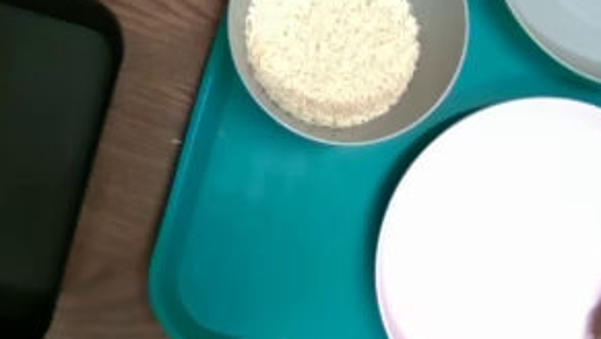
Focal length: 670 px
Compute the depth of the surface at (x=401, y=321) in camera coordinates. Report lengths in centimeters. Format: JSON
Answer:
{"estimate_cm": 38.8}
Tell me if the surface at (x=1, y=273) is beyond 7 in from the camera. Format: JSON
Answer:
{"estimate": true}
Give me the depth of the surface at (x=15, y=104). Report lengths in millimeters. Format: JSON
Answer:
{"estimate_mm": 353}
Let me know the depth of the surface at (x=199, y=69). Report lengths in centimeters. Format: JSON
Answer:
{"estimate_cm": 37.1}
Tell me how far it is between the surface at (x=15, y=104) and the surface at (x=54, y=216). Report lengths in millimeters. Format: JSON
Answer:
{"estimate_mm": 65}
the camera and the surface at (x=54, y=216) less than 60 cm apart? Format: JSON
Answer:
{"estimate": true}
